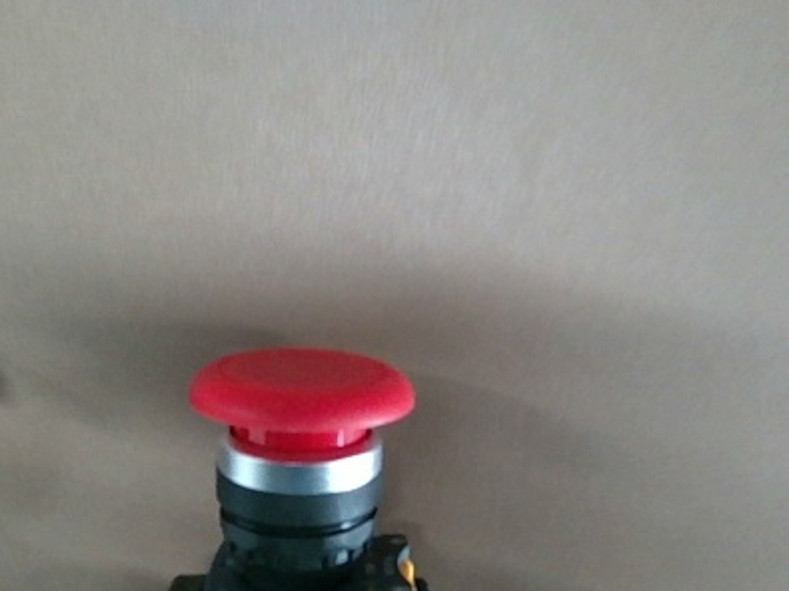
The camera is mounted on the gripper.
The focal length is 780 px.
Please report the distance between the lens and the red cap. Measure in centimetres. Tell me briefly. -> Looking through the camera, the red cap is about 13.2 cm away.
longest dimension the red cap
Measure in centimetres. Tell me briefly. -> The object referred to as the red cap is roughly 4.0 cm long.
